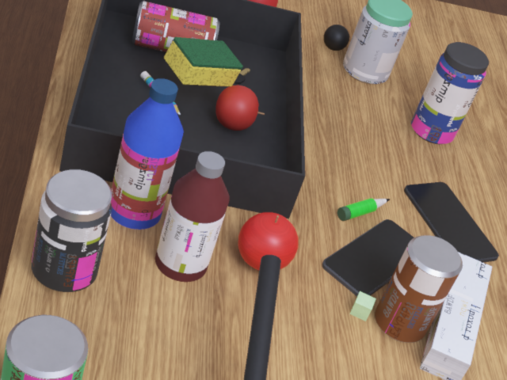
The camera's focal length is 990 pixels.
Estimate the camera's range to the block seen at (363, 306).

1.167 metres

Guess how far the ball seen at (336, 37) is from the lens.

1.597 metres

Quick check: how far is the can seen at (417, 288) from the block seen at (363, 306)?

0.085 metres

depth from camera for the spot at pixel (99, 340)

1.055 metres

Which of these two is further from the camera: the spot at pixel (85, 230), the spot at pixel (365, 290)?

the spot at pixel (365, 290)

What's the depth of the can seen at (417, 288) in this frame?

1.108 metres

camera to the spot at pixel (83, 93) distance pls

1.365 metres

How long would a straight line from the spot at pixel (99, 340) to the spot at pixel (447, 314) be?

0.409 metres

